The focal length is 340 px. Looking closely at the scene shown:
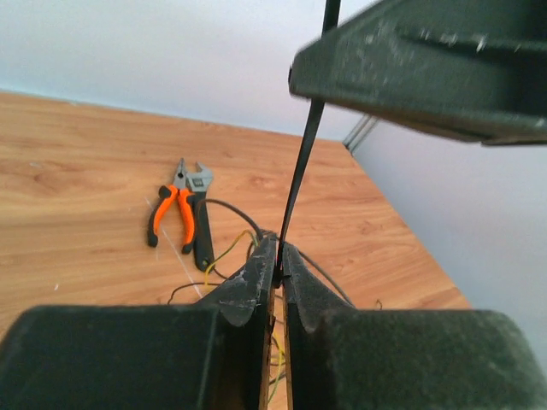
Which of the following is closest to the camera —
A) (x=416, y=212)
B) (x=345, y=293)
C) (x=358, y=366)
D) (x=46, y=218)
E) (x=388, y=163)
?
(x=358, y=366)

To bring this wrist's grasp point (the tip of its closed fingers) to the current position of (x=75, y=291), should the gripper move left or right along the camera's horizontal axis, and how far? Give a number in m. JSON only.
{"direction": "left", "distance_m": 0.191}

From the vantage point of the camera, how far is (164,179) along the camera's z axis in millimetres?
469

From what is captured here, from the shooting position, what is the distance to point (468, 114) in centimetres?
10.0

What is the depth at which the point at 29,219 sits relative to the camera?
0.34m

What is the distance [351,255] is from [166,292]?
0.33 m

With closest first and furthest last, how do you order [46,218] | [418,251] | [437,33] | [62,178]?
[437,33] → [46,218] → [62,178] → [418,251]

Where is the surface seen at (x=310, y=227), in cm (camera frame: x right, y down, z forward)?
(5.4, 3.3, 56.8)

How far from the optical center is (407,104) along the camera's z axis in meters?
0.10

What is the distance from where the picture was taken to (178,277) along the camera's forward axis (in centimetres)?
37.8

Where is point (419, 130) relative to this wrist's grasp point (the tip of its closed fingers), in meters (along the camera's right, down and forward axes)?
(0.055, -0.049, -0.021)

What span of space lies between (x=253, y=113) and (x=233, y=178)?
0.21 metres

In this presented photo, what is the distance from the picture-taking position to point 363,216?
68.7 centimetres

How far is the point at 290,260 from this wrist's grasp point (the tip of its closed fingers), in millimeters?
32

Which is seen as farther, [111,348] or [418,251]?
[418,251]

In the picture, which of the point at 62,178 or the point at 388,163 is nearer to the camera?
the point at 62,178

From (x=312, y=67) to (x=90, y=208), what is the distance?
1.183 ft

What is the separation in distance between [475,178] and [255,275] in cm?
75.7

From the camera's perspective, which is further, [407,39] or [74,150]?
[74,150]

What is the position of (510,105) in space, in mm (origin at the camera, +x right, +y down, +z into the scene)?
(74, -33, 106)

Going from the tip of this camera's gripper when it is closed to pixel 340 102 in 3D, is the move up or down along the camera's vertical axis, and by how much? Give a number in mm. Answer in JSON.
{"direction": "up", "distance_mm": 52}

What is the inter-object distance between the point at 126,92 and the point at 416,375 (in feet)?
1.97

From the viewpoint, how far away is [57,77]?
0.47 metres

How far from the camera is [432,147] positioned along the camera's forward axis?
0.79 m

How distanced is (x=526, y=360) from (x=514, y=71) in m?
0.11

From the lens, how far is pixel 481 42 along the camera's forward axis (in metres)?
0.10

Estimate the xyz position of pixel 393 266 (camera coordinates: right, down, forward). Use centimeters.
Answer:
(21.3, 10.9, 61.8)
